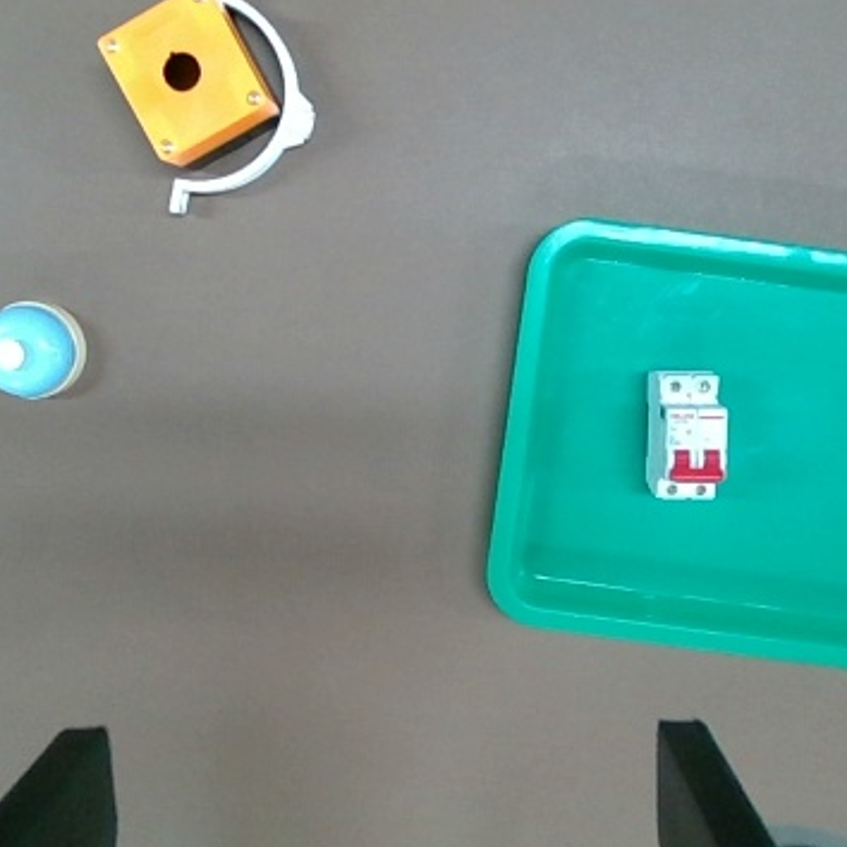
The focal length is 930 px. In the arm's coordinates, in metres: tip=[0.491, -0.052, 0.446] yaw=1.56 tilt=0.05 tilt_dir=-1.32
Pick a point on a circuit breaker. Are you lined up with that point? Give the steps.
Circuit breaker: pixel (687, 436)
Going straight down, the gripper lands at: (457, 404)
Gap right in the picture: about 0.136 m
Gap up in the picture: about -0.012 m
Picture right, in the arm's axes = (cos(yaw), sin(yaw)) = (cos(1.56), sin(1.56)) = (0.011, 1.000)
Picture up, in the arm's axes = (-sin(yaw), cos(yaw)) = (-1.000, 0.011)
Move = gap right * picture right + gap up * picture up = 0.136 * (0.011, 1.000) + (-0.012) * (-1.000, 0.011) = (0.013, 0.136) m
Goal = tip + move = (0.491, -0.052) + (0.013, 0.136) = (0.504, 0.084) m
Length of the move = sqrt(0.013^2 + 0.136^2) = 0.137 m
Lined up (within 0.02 m)? 0.137 >= 0.02, so no
